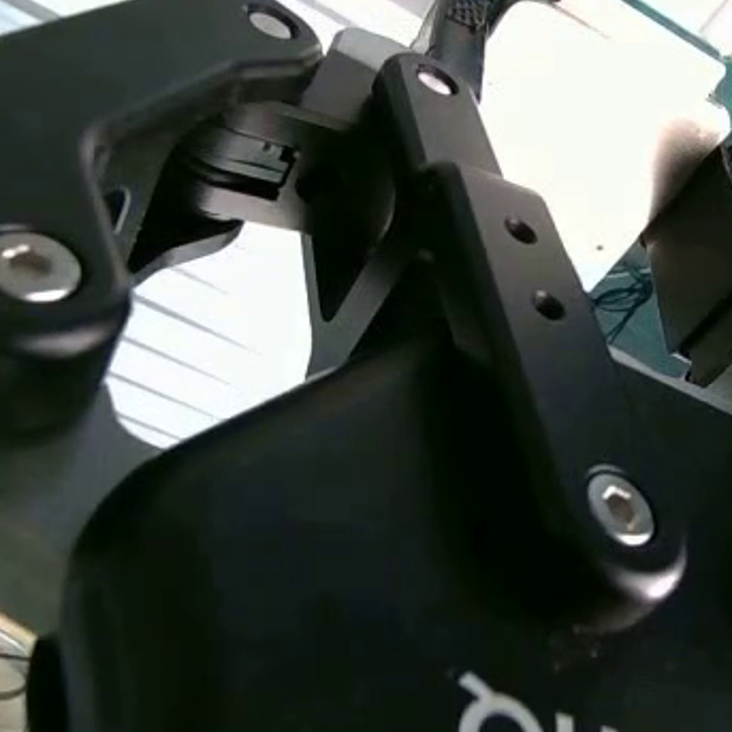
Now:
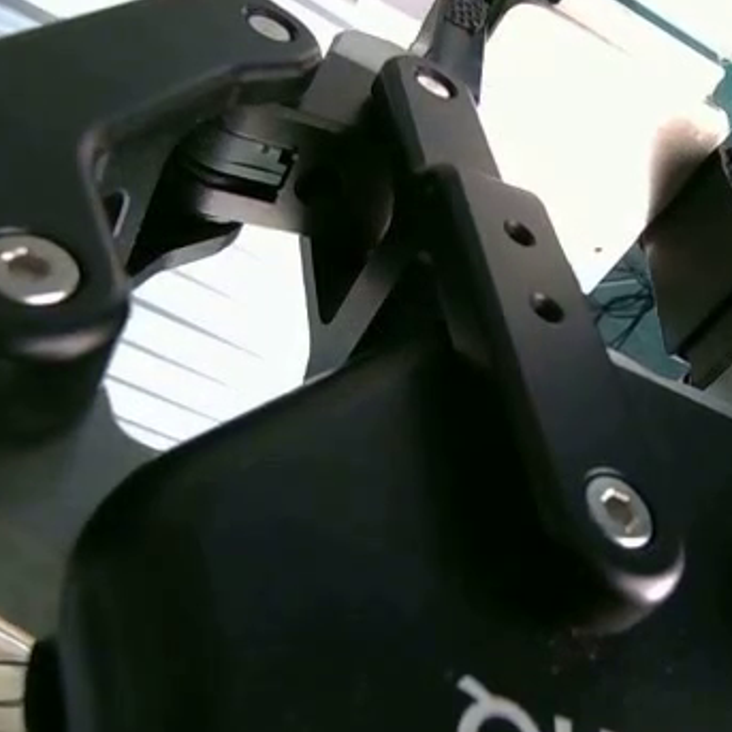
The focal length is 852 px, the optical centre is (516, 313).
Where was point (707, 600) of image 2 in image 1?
on the gripper
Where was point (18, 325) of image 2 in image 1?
on the gripper
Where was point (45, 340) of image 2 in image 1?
on the gripper
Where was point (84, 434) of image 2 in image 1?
on the gripper
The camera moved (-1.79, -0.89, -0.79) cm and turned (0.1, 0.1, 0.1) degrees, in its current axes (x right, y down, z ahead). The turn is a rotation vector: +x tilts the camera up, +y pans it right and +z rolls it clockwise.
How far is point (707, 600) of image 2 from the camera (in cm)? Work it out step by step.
Match in image 1: it moves with the camera, so can't triangulate
Depth ~ 7.8 cm
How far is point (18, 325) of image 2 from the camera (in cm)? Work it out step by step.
Match in image 1: it moves with the camera, so can't triangulate
Depth ~ 6.0 cm
